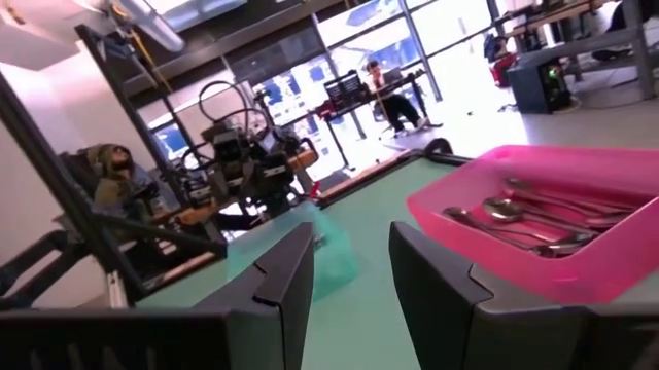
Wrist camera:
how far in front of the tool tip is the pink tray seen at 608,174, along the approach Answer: 261 millimeters
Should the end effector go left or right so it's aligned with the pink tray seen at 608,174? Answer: right
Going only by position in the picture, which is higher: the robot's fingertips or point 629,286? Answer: the robot's fingertips
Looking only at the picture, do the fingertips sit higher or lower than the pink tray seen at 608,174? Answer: lower
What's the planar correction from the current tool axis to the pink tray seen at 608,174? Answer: 302 millimeters right, 63 millimeters down
